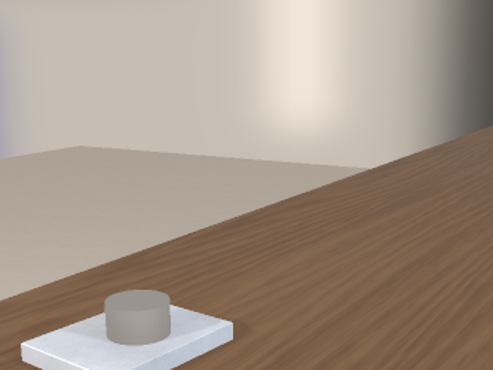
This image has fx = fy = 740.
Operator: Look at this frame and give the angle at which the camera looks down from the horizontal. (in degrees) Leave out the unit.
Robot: 11
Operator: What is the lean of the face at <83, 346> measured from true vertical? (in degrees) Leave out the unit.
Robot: 90
